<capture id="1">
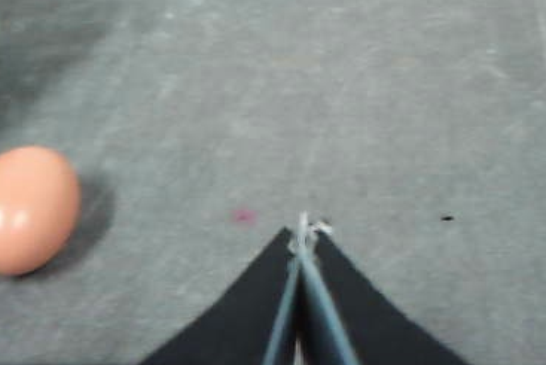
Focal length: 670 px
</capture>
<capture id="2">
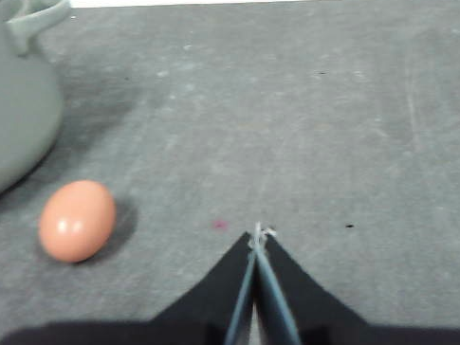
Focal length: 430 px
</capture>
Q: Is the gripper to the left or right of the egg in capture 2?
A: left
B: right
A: B
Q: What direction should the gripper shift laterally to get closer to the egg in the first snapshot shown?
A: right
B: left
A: B
